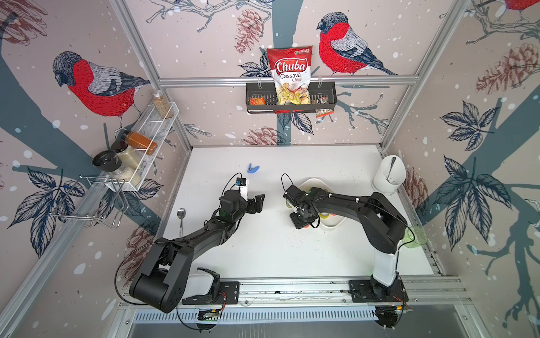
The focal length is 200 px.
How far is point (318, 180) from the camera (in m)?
0.992
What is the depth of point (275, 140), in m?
1.248
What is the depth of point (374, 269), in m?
0.630
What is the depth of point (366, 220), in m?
0.491
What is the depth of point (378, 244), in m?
0.508
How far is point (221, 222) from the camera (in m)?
0.678
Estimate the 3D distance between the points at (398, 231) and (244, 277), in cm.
58.6
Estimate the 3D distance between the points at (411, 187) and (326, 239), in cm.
53.3
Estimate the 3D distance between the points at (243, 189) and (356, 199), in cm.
42.5
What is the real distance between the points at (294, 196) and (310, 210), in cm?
8.4
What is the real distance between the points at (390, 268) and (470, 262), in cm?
41.7
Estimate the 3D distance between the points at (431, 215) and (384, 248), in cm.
58.7
